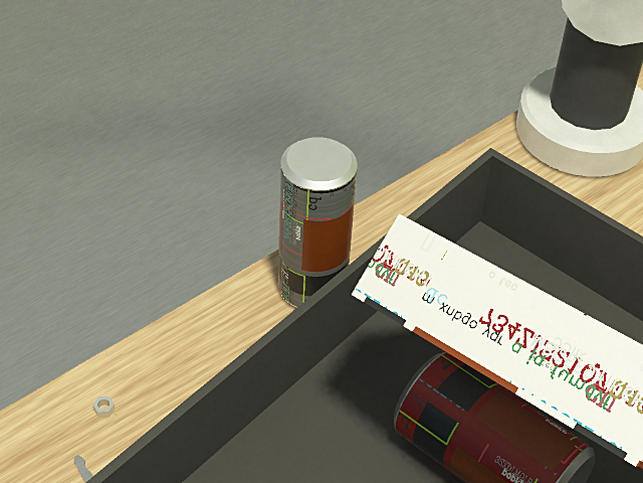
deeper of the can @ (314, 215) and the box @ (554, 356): the can
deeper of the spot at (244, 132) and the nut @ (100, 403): the spot at (244, 132)
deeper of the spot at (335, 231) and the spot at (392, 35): the spot at (392, 35)
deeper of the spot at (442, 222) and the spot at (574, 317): the spot at (442, 222)
